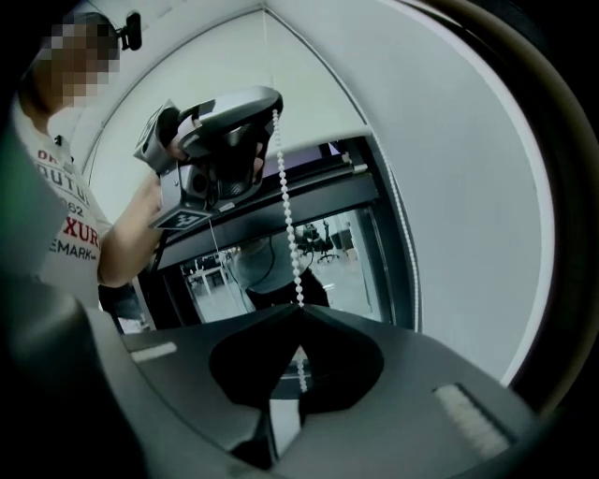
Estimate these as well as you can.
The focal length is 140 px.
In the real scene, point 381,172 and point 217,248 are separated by 43.2 centimeters, point to point.
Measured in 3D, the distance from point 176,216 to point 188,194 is 3.1 centimeters.
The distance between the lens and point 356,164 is 29.1 centimeters.
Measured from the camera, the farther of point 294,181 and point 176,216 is point 294,181.
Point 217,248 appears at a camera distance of 33.9 centimeters.
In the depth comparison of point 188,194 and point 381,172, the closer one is point 188,194.
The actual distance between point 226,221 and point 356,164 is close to 33.9 centimeters.
